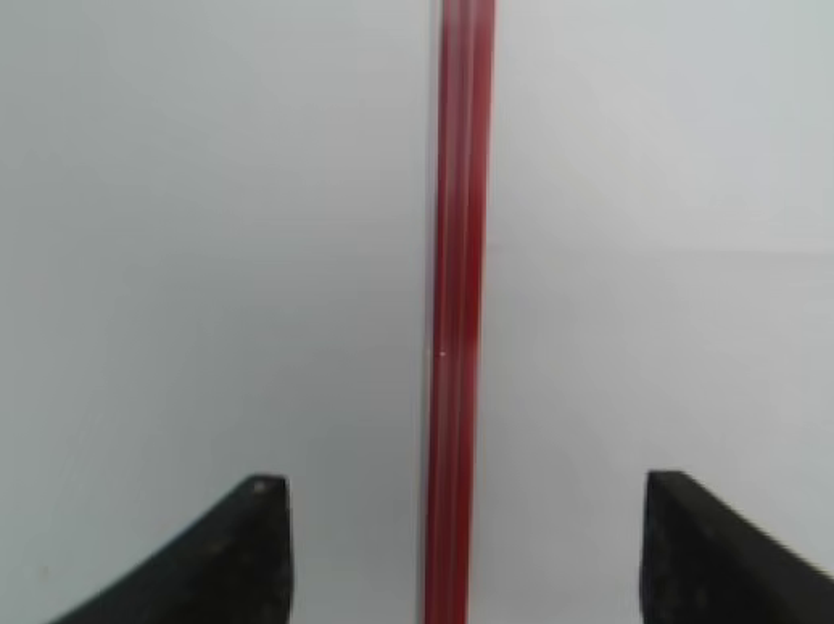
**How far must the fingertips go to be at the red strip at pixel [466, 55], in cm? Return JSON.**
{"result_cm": 9.2}

